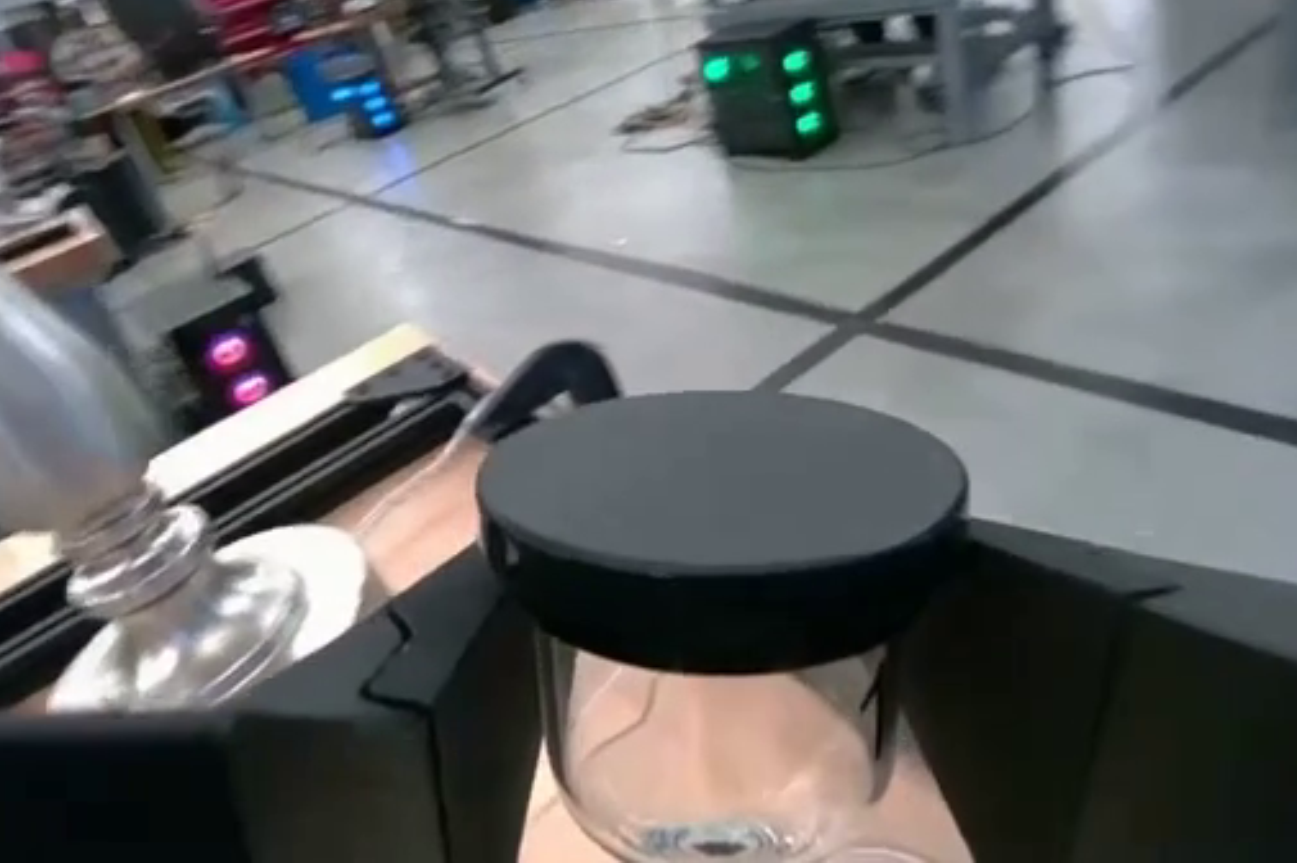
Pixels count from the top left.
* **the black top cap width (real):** 0.044 m
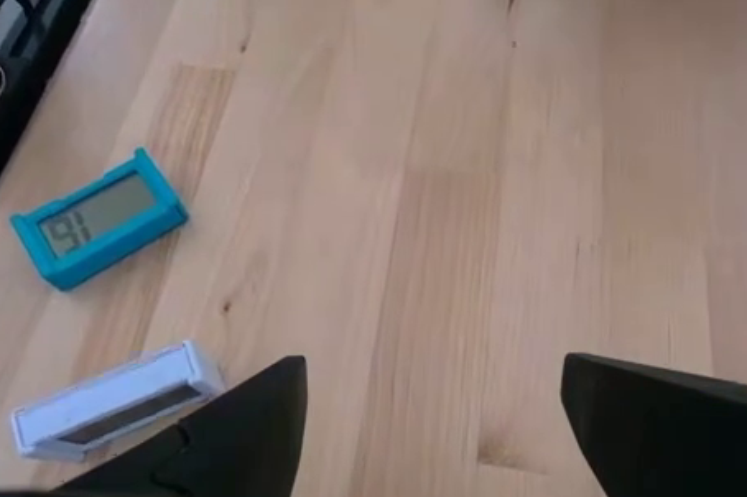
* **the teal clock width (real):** 0.035 m
